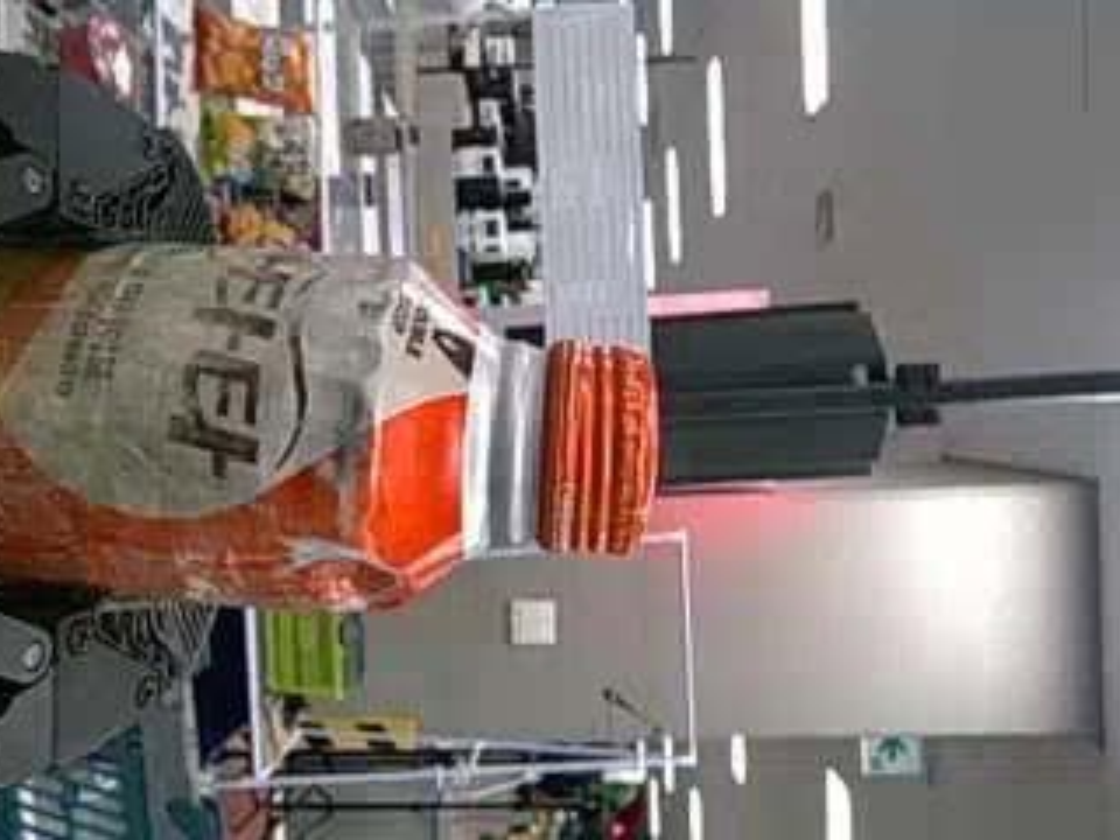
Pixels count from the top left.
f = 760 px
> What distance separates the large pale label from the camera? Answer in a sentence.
That's 13 cm.
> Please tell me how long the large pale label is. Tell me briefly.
Around 8 cm long.
